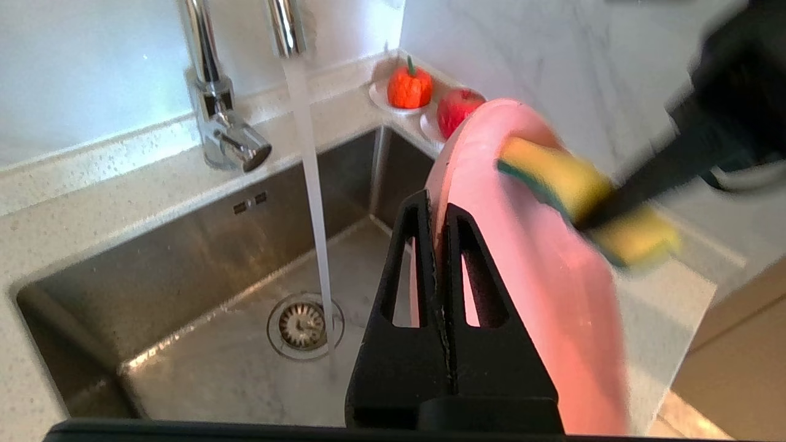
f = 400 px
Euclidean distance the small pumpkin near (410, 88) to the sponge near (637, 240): 53.6 cm
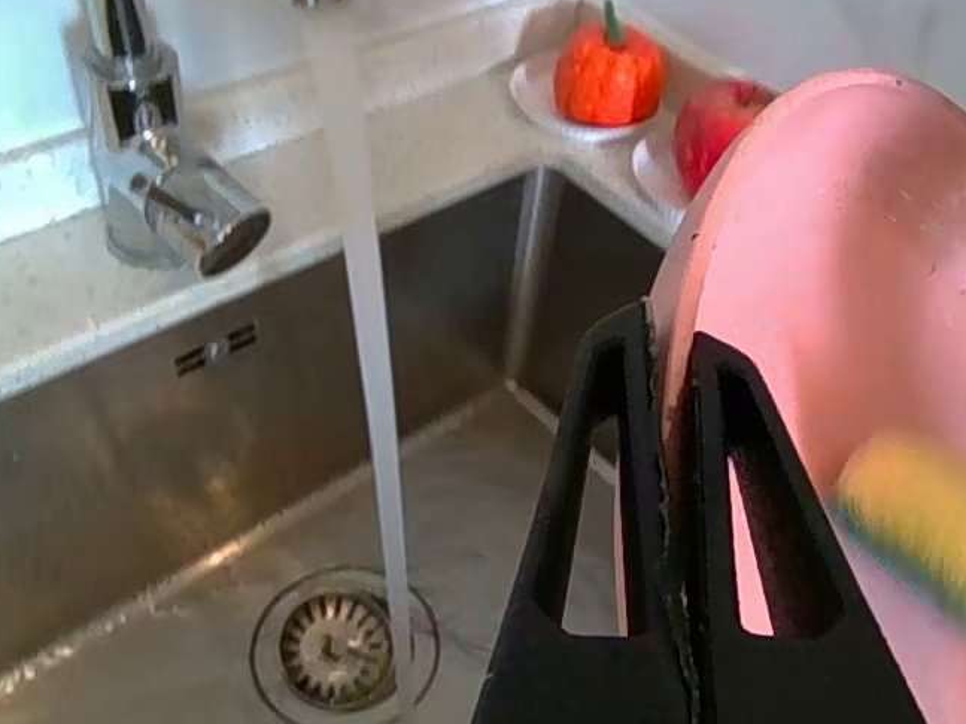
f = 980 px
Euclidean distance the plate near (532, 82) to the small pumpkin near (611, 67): 7.6 cm
